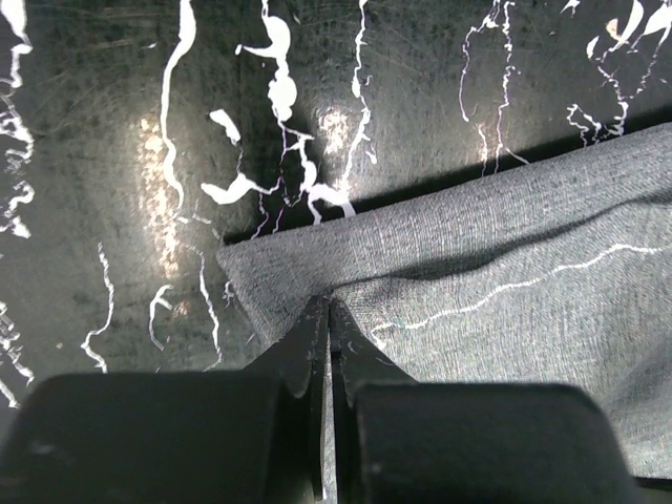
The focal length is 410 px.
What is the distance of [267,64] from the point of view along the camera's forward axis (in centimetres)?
12.1

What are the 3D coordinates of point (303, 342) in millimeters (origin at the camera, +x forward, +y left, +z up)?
(99, 8, -21)

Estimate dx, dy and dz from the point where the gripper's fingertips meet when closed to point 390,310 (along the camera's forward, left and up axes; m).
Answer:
(0.005, -0.022, -0.001)

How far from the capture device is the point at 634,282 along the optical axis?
0.547 ft

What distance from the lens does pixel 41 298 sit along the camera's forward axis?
0.138 m

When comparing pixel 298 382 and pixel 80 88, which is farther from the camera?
pixel 80 88

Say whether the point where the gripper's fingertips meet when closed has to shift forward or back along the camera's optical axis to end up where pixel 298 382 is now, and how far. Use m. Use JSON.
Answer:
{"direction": "back", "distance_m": 0.075}

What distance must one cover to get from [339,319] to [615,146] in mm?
115

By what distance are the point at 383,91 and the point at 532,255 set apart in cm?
8.3

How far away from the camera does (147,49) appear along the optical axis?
0.114 metres

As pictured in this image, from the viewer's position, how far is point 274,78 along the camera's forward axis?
123mm

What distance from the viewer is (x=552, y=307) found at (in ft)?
0.551

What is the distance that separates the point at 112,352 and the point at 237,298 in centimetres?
5.1

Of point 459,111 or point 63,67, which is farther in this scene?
point 459,111

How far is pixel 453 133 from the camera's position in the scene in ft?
0.456

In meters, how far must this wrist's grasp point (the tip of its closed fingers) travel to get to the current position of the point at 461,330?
0.056

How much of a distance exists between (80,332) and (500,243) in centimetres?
15.7

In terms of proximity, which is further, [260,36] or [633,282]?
[633,282]

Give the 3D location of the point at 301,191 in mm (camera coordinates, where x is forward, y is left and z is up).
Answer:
(138, 12, 22)

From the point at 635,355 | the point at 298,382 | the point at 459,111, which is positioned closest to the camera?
the point at 298,382

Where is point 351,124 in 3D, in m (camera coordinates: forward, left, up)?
(0.132, -0.004, 0.042)

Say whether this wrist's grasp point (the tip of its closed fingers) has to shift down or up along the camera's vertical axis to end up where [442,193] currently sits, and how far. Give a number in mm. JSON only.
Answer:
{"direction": "up", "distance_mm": 41}

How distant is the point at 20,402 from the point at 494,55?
145 millimetres

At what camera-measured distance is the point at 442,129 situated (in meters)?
0.138

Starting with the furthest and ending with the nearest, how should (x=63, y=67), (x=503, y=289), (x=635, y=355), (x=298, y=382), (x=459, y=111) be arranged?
(x=635, y=355) → (x=503, y=289) → (x=459, y=111) → (x=63, y=67) → (x=298, y=382)

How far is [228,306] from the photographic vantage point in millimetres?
152

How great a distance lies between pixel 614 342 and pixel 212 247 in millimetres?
175
